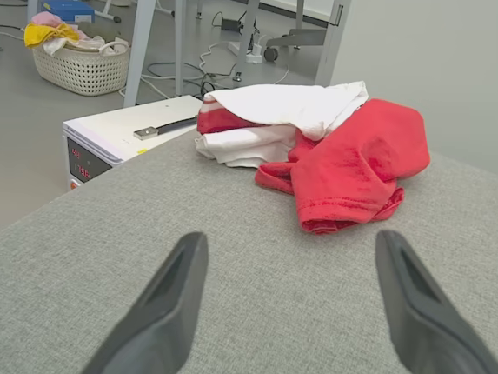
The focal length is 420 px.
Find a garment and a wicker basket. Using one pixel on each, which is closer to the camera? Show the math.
Garment: pixel (341, 173), depth ≈ 31.5 cm
Wicker basket: pixel (86, 71), depth ≈ 127.4 cm
Comparison: 31.5 < 127.4
Closer: garment
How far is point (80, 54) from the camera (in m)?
1.24
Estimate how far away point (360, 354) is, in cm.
24.4
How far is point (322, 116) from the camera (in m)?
0.36
